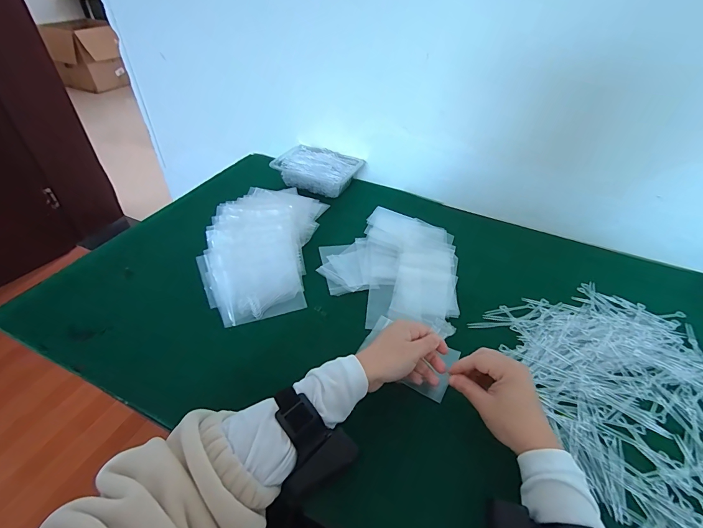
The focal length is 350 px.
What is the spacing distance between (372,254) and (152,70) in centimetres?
80.7

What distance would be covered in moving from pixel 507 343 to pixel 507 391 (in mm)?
151

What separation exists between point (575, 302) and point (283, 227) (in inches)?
19.16

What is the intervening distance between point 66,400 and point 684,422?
148.9cm

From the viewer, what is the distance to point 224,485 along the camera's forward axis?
0.977 ft

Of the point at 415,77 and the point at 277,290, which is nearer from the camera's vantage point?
the point at 277,290

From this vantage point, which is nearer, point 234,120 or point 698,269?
point 698,269

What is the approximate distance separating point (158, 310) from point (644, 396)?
2.363 ft

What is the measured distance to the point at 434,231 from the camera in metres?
0.652

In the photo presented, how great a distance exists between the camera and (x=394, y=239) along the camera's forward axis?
0.636 meters

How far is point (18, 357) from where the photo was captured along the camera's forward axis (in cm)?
129.0

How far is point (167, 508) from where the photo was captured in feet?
0.908

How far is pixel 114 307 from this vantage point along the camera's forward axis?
1.846ft

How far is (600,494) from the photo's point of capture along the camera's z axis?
357 millimetres

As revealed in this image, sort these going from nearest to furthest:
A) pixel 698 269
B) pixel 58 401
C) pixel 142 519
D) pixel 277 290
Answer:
pixel 142 519
pixel 277 290
pixel 698 269
pixel 58 401

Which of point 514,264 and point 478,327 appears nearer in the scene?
point 478,327

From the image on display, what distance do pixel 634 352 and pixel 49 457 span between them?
149.7 centimetres

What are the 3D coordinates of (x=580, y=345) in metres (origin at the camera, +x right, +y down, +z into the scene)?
(0.314, 0.112, 0.484)

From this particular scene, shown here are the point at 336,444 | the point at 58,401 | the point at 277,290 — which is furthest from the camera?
the point at 58,401

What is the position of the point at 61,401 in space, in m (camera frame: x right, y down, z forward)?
(-0.917, 0.434, 1.114)

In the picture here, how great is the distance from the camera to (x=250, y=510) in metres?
0.306

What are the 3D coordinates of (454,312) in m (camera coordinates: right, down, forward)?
(0.155, 0.073, 0.528)

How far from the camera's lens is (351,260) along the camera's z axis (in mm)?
602
